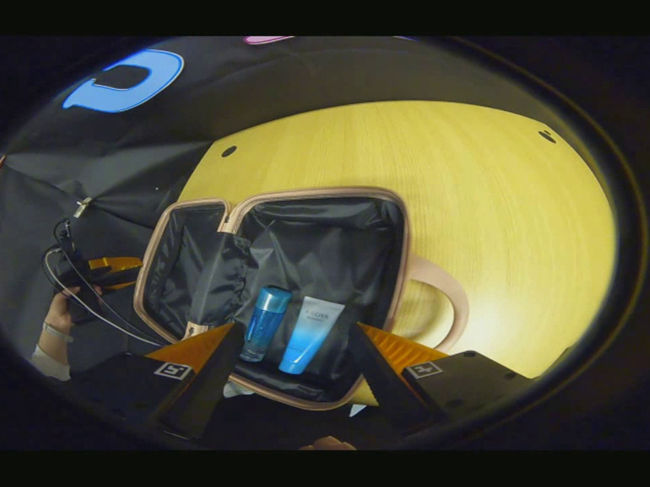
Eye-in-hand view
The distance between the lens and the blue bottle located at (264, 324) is 25.2cm.
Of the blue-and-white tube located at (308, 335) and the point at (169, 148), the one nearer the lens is the blue-and-white tube located at (308, 335).
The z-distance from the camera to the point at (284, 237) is 29.9cm.
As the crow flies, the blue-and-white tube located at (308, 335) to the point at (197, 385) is 20.1cm.
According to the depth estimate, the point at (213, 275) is 24.7cm from the camera.
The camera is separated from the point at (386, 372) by 7.7cm.
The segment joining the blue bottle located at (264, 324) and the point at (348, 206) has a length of 20.7cm.
